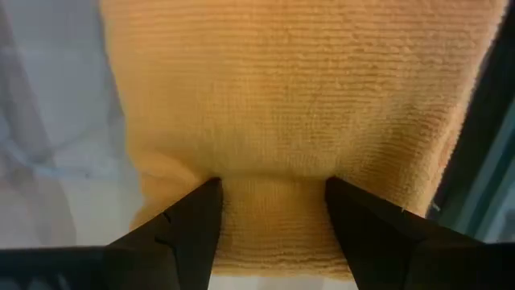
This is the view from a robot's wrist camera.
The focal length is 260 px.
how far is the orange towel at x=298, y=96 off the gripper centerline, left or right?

Close to 0.5 cm right.

